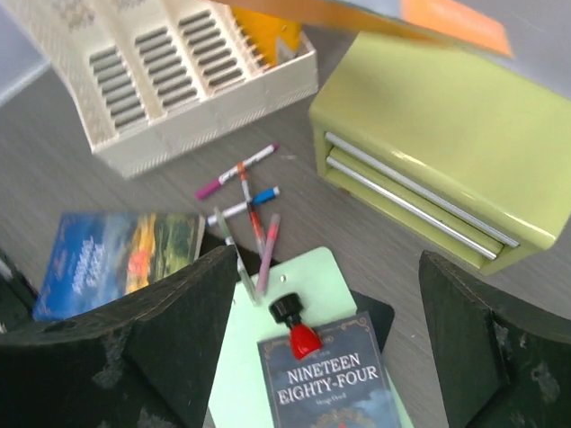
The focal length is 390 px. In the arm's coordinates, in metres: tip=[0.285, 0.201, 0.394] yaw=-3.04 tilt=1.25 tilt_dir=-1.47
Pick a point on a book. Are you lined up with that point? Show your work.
Book: at (329, 392)
Going straight down, the gripper lands at: (327, 331)
Gap right in the picture: about 0.003 m
Gap up in the picture: about -0.071 m
Picture right, in the arm's axes = (cos(yaw), sin(yaw)) = (cos(-3.04), sin(-3.04)) = (-0.995, -0.101)
Picture up, in the arm's axes = (-sin(yaw), cos(yaw)) = (0.101, -0.995)
Move = gap right * picture right + gap up * picture up = 0.003 * (-0.995, -0.101) + (-0.071) * (0.101, -0.995) = (-0.010, 0.070) m
Target = tip + move = (0.285, 0.201) + (-0.010, 0.070) = (0.275, 0.271) m
Length of the move = sqrt((-0.010)^2 + 0.070^2) = 0.071 m
Lined up (within 0.02 m)? 0.071 >= 0.02, so no
